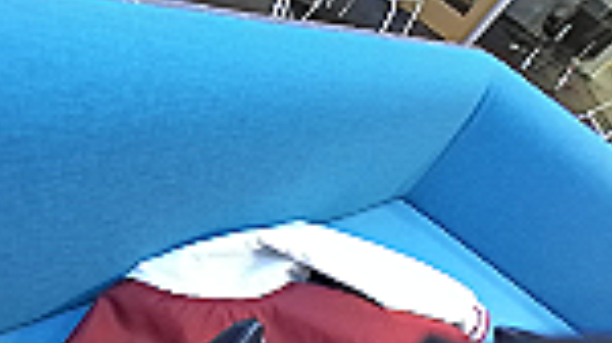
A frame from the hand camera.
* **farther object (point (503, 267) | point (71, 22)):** Point (503, 267)
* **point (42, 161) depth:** 27.5 cm
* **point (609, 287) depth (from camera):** 76.5 cm
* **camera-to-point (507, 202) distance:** 78.0 cm
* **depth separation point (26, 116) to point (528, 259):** 56.0 cm
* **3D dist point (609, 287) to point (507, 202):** 27.8 cm
